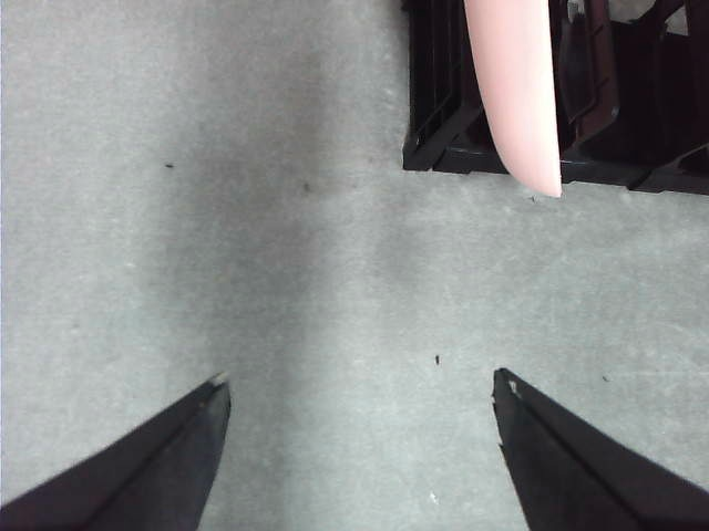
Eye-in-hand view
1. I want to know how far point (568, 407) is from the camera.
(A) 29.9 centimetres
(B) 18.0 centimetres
A
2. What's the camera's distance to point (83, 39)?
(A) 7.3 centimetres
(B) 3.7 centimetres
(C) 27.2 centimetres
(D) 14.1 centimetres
C
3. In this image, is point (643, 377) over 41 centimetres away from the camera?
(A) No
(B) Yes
A
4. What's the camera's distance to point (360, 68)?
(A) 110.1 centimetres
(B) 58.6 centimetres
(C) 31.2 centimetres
C
